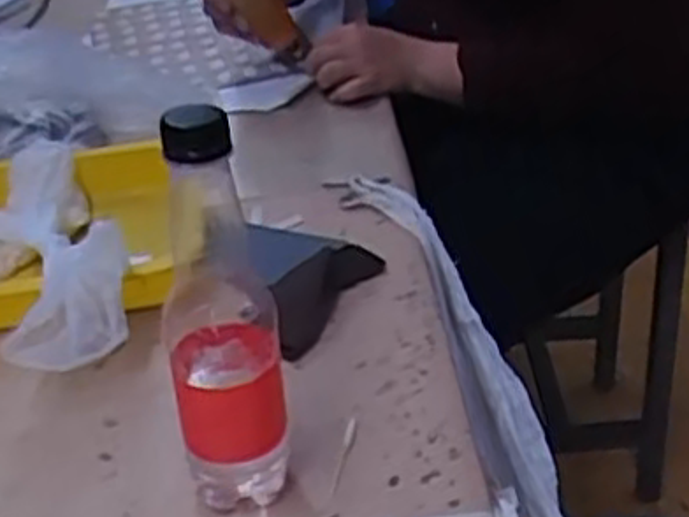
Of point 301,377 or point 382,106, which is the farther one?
point 382,106

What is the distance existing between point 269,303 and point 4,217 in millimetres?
319

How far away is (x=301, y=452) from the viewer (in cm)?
59.7

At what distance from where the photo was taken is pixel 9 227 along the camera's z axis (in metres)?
0.778

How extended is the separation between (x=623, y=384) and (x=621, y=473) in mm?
198

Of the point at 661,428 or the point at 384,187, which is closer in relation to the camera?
the point at 384,187

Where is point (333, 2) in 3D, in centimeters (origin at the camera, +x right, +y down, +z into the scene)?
(-1.4, -32.2, 135.0)

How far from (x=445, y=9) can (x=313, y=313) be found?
0.533 m

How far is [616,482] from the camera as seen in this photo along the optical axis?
1.582 m

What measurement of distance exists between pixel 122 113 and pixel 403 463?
551 mm

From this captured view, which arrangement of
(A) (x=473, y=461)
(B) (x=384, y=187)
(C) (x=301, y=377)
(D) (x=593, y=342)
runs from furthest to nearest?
(D) (x=593, y=342) → (B) (x=384, y=187) → (C) (x=301, y=377) → (A) (x=473, y=461)

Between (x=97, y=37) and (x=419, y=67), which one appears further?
(x=97, y=37)

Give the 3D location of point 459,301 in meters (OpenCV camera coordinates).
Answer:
(0.090, 0.034, 0.837)

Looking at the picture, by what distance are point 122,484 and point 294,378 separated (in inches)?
4.73

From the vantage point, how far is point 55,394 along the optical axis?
660mm

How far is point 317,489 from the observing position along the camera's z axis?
1.902 feet

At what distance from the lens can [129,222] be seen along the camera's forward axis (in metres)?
0.877

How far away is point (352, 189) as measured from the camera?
83.0cm

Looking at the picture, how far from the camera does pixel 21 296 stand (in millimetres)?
701

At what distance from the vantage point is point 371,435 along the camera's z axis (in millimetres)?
611

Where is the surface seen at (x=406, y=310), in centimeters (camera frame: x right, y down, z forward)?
(4.1, 3.4, 70.7)

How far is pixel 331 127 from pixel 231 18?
17.0cm

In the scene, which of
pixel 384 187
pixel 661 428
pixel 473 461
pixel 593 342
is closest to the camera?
pixel 473 461
